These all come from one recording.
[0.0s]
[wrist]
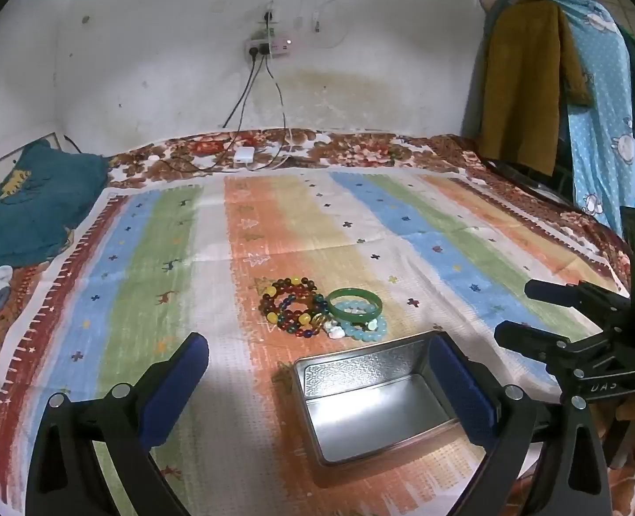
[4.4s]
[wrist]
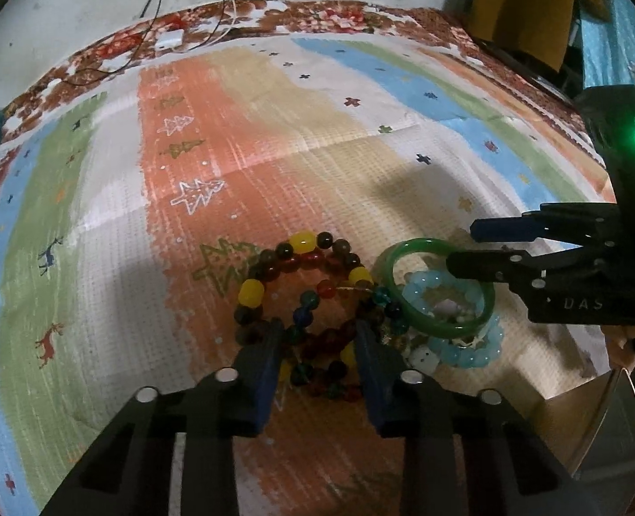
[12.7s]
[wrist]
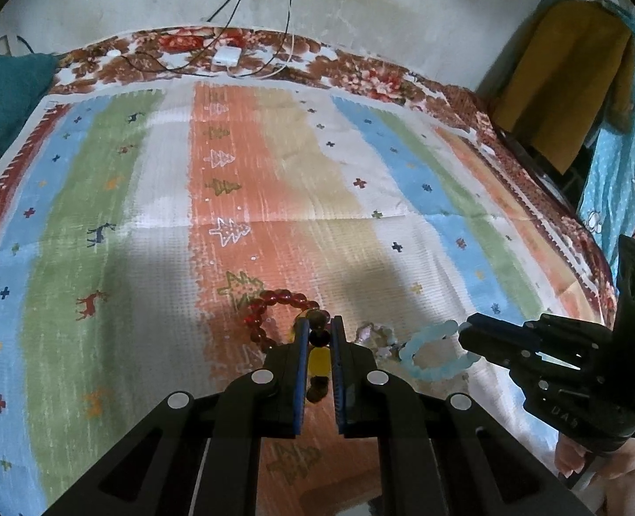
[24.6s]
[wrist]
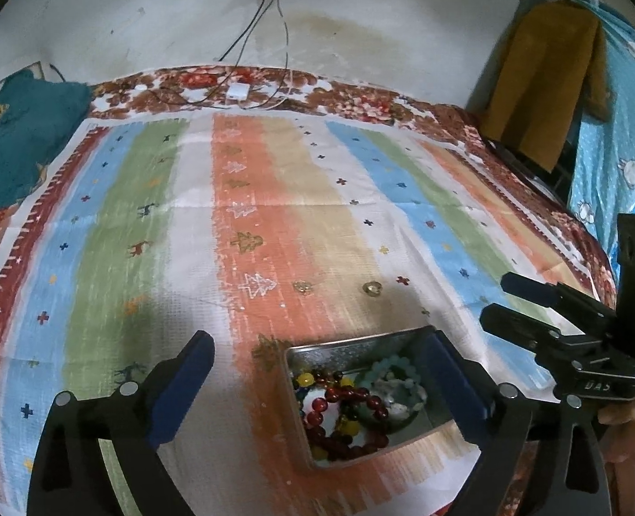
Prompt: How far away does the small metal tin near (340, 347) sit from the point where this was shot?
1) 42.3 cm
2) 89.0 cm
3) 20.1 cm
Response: 3)

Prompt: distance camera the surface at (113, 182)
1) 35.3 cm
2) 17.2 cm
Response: 1)

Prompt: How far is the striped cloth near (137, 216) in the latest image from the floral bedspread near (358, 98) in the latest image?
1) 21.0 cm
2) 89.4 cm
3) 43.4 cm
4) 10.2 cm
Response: 2)

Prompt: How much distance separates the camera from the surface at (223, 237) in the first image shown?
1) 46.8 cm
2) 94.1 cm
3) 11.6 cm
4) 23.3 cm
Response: 1)

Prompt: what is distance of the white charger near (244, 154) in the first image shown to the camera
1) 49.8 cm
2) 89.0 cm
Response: 2)

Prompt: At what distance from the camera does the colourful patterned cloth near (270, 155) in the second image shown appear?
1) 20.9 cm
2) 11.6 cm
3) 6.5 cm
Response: 1)

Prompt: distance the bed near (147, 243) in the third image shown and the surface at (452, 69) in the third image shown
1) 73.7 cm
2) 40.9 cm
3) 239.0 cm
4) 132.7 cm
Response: 4)

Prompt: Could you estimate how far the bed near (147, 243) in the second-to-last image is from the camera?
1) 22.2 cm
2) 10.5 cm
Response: 1)

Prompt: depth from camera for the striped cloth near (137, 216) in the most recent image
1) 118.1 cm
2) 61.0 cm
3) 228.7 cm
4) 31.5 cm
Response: 4)

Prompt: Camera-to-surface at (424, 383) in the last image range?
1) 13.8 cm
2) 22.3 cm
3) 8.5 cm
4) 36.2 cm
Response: 2)

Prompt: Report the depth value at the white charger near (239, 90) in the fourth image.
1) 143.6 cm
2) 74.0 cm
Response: 2)

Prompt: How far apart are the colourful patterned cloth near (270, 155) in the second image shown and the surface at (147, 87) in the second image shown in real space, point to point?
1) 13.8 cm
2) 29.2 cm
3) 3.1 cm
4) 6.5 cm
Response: 2)

